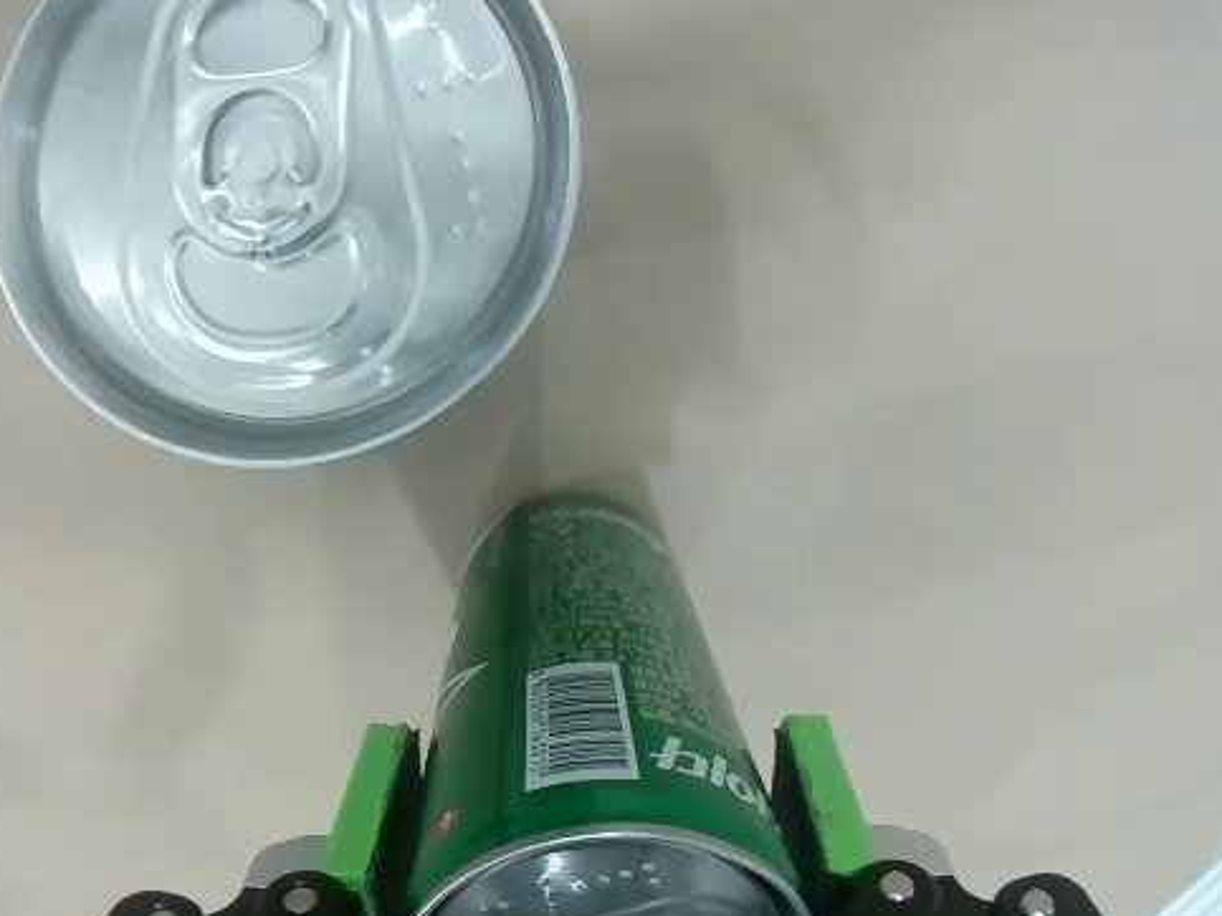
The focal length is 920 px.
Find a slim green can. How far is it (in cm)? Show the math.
Pixel: (590, 735)
Edges: (426, 789), (762, 789)
Apparent span = 762 − 426 = 336 px
Physical span ≈ 4.4 cm
Distance from the camera = focal length × physical span / apparent span = 920 × 4.4 / 336 = 12.0 cm
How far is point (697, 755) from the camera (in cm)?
11.0
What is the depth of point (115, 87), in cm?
6.2
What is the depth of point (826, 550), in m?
0.223
